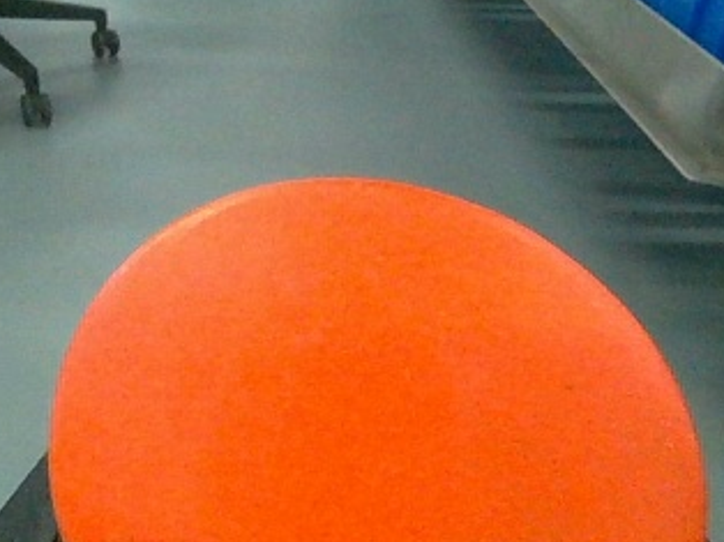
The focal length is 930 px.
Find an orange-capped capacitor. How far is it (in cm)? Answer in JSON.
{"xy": [379, 476], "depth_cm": 6.1}
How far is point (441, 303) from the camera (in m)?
0.066
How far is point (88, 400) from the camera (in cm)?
6.5
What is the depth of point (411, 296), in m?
0.066
